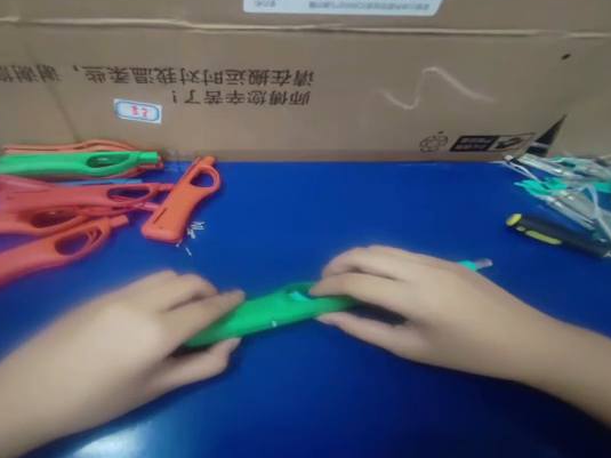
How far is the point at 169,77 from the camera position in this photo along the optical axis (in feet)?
1.00

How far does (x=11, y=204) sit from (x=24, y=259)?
6.3cm

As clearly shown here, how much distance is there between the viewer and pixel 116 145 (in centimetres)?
35.5

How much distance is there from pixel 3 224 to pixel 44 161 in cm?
9.0

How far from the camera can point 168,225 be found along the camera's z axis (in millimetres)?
302

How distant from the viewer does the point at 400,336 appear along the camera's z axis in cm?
23.8

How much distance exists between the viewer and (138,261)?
0.29 m

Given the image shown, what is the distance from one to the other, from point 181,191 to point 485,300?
26.7cm

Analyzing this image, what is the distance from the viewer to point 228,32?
27.8cm

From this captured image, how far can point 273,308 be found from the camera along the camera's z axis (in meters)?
0.25

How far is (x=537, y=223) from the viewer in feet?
1.24

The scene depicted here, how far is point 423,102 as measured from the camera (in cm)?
37.8

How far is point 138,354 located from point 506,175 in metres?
0.46

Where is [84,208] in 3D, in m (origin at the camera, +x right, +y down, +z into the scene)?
(-0.200, -0.025, 0.304)

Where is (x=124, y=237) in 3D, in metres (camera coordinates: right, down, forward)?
(-0.157, 0.010, 0.297)

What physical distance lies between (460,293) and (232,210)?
0.21 meters

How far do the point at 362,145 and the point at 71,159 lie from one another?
30.3cm

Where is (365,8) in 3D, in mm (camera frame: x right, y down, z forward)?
(41, -215, 281)
